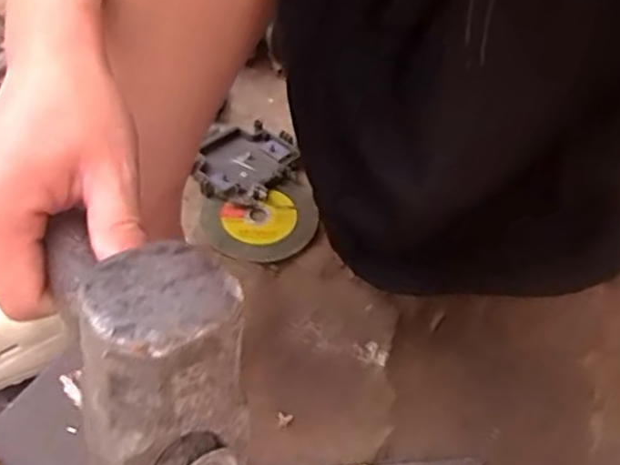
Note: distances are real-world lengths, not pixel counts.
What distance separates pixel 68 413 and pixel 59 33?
23.1cm

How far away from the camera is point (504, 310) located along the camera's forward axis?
1.772ft

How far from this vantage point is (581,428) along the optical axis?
0.479 meters

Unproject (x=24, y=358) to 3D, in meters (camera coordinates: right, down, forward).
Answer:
(-0.193, 0.085, 0.452)

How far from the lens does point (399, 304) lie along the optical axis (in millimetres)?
545

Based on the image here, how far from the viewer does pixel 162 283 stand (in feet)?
0.595

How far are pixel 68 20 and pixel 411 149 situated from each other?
0.185 meters

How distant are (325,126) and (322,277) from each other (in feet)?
0.740

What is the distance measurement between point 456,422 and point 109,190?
319mm

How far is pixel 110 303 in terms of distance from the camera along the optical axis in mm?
173

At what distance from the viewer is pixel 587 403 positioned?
49.2cm

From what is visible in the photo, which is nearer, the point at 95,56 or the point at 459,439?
the point at 95,56

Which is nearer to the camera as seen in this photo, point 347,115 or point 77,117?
point 77,117

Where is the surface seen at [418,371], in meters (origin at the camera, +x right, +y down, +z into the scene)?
(0.079, 0.101, 0.509)

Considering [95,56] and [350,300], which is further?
[350,300]

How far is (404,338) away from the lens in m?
0.529

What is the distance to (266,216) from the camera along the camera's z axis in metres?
0.598

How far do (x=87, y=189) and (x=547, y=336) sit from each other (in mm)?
388

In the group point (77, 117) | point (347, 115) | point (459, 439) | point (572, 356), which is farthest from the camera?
point (572, 356)

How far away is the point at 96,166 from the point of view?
260mm

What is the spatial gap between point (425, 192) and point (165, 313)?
9.03 inches

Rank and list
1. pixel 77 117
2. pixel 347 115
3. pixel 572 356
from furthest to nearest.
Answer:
pixel 572 356 > pixel 347 115 > pixel 77 117

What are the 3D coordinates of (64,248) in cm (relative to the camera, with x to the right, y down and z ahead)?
(-9.5, 0.6, 25.5)
